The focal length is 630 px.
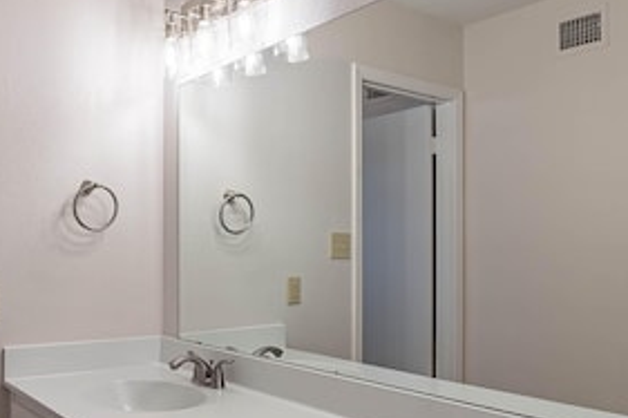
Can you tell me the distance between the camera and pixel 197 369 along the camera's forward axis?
185cm

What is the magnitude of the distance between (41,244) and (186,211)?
0.49m

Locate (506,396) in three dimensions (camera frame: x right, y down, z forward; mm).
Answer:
(369, 372, 1269)

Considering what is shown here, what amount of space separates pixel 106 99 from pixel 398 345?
1.28 metres

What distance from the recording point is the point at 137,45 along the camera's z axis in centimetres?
217

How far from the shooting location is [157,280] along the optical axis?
2.18m

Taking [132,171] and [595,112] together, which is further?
[132,171]

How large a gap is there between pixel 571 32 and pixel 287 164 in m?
0.85

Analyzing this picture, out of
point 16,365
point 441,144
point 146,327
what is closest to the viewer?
point 441,144

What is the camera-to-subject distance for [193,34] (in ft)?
6.73

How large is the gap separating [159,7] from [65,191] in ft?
2.50

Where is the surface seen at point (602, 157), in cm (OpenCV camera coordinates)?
(50, -9, 120)

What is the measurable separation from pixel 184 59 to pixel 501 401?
4.78ft

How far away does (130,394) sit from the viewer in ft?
6.07

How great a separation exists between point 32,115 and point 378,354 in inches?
50.6

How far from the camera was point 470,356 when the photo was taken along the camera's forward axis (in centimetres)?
136

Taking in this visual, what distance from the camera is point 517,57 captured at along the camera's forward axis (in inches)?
52.2

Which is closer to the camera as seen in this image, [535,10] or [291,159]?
[535,10]

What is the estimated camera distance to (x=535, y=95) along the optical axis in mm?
1301

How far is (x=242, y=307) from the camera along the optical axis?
192 centimetres

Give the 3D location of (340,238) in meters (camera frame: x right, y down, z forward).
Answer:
(0.06, 0.08, 1.65)

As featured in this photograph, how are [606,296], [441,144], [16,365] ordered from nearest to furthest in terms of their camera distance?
1. [606,296]
2. [441,144]
3. [16,365]

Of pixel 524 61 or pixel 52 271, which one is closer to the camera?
pixel 524 61
